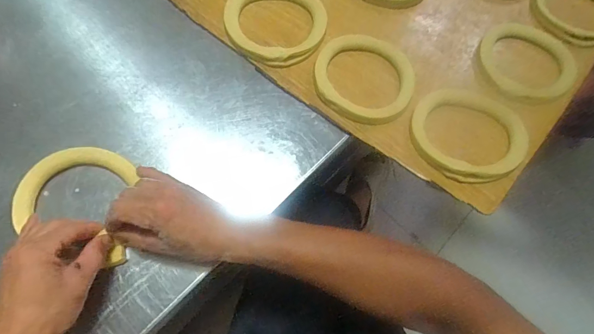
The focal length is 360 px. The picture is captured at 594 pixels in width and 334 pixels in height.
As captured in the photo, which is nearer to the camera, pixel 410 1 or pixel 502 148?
pixel 502 148

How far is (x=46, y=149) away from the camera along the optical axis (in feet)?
1.530

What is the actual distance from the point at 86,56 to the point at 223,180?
0.286 meters

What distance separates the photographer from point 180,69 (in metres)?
0.529

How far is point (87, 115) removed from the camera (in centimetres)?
48.6

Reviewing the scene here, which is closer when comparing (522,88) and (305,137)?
(305,137)

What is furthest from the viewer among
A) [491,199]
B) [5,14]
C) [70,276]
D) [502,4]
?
[502,4]

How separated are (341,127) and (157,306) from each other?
328 mm

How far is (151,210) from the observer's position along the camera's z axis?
0.350m

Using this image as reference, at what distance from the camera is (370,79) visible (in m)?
0.555

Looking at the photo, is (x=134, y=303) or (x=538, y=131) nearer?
(x=134, y=303)

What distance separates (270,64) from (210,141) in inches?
5.98

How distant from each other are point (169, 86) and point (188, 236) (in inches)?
10.02

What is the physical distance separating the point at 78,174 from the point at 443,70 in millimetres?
558

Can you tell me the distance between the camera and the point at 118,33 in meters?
0.550

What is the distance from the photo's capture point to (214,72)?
20.98 inches

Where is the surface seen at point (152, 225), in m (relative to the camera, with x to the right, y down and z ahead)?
(-0.143, 0.058, 0.350)

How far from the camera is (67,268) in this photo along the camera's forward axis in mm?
337

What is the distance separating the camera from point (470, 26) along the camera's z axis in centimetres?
62.0

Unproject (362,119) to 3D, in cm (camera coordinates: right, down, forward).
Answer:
(9.5, -6.9, 51.6)

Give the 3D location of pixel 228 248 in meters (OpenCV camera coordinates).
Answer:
(-0.073, 0.086, 0.376)

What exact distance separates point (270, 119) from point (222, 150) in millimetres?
80

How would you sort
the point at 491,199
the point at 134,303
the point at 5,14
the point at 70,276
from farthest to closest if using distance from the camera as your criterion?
1. the point at 5,14
2. the point at 491,199
3. the point at 134,303
4. the point at 70,276
